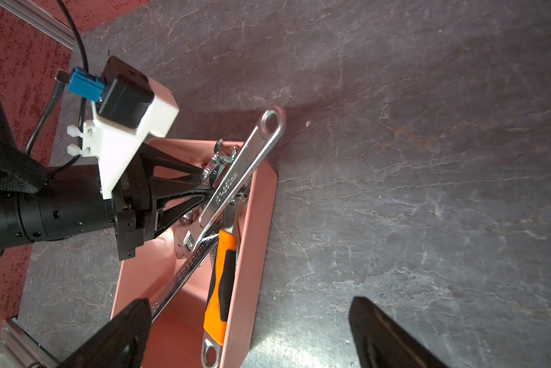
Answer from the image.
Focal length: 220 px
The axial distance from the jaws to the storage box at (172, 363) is 7cm.
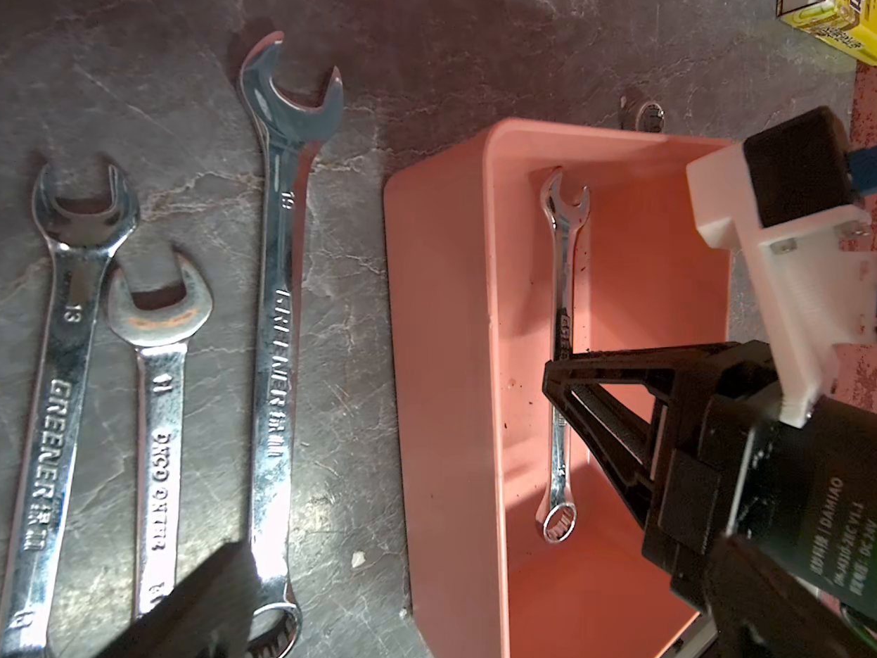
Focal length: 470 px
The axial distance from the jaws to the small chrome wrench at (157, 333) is 7cm.
